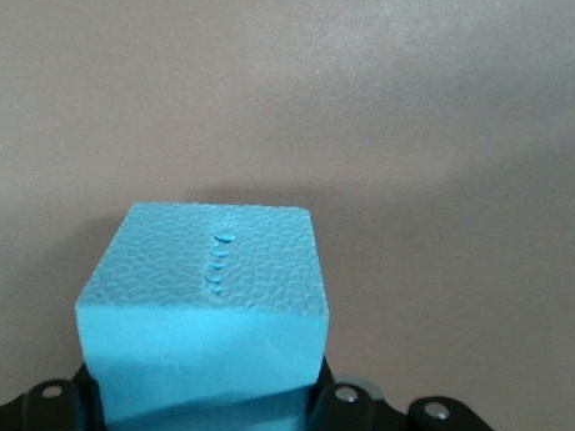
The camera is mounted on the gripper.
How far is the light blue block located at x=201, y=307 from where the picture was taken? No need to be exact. roughly 4 in
